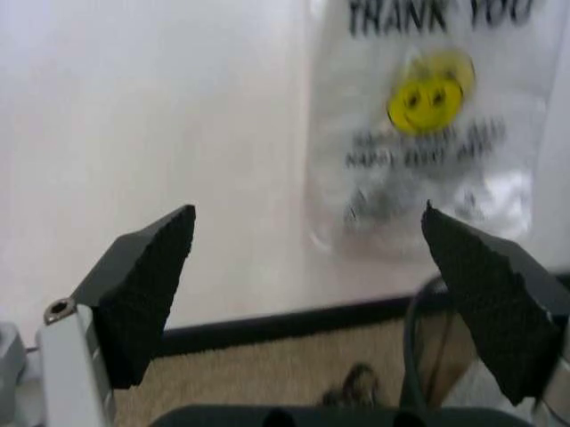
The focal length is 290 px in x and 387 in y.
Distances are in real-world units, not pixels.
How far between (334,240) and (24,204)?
0.442 metres

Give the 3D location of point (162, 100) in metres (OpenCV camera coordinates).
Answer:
(-0.157, -0.112, 0.374)

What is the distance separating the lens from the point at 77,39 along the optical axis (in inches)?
13.13

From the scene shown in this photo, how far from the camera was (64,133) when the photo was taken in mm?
370

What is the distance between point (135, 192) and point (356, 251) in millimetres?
336

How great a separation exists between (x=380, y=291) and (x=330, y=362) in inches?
5.72

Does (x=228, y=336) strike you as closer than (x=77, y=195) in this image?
No

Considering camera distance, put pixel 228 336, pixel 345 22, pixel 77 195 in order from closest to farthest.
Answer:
pixel 345 22 < pixel 77 195 < pixel 228 336

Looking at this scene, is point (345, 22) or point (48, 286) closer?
point (345, 22)

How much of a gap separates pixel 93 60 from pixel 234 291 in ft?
1.077

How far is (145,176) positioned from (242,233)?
157 millimetres

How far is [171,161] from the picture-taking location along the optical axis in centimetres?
40.7

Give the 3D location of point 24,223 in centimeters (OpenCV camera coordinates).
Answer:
(-36.7, 0.9, 40.7)

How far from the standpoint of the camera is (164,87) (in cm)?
36.9

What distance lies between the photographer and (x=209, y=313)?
0.527m

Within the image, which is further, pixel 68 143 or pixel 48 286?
pixel 48 286

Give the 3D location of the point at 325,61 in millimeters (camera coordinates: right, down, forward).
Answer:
(52, -141, 354)

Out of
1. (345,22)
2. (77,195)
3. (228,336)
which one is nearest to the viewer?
(345,22)

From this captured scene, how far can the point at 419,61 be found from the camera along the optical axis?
37.1 centimetres

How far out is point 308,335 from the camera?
22.97 inches

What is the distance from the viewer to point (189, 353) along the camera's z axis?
549 millimetres

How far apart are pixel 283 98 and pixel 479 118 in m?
0.275

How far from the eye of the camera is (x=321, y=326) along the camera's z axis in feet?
1.906
